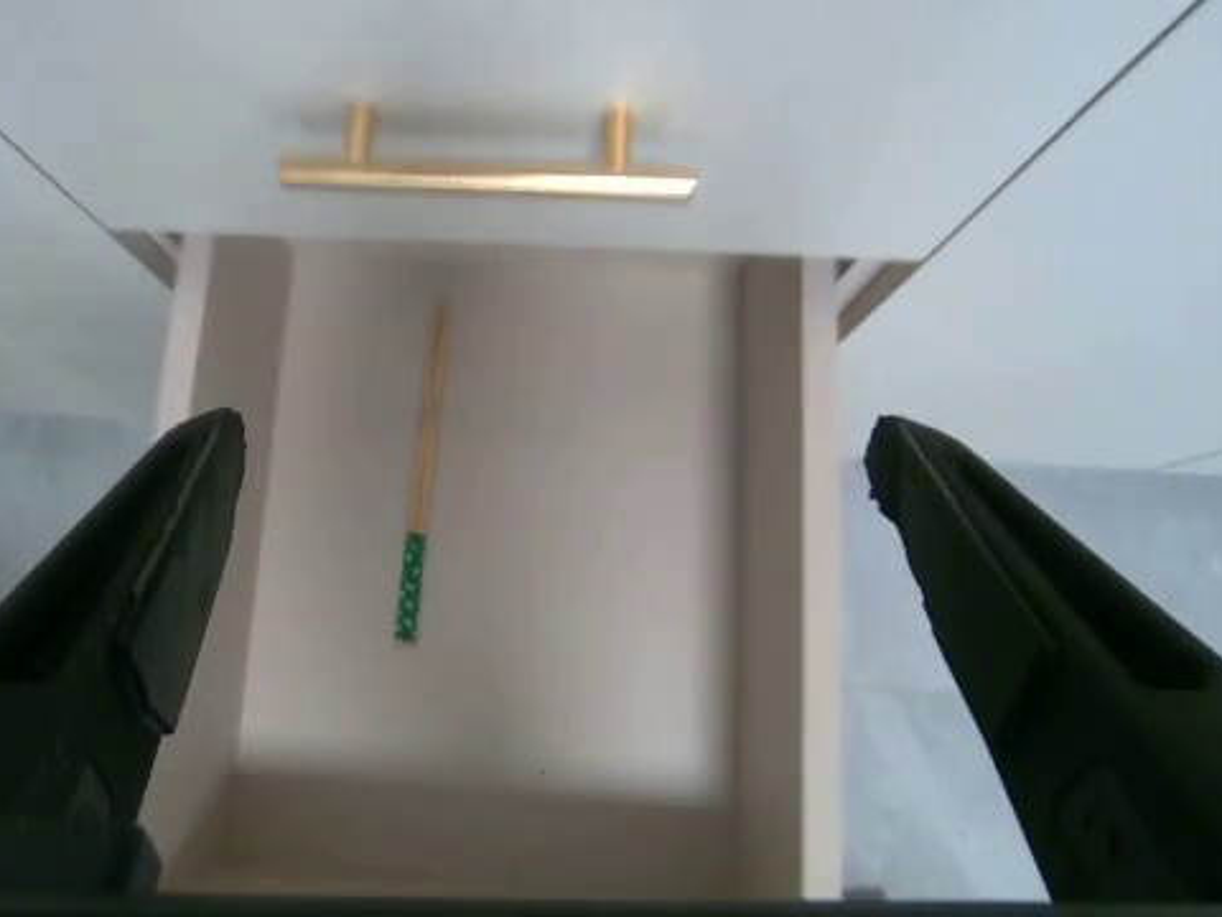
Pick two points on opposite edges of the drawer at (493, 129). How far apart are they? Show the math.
Real span ≈ 38.0 cm
Endpoints: (1, 129), (1057, 129)
Apparent span = 1057 - 1 = 1056 px
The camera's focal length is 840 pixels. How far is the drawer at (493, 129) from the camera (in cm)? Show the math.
Depth = focal length × real span / apparent span = 840 × 38.0 / 1056 = 30.2 cm
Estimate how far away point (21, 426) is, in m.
1.002
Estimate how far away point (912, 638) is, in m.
0.919
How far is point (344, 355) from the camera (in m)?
0.600
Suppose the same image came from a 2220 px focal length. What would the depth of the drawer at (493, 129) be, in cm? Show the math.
Depth = focal length × real span / apparent span = 2220 × 38.0 / 1056 = 79.9 cm
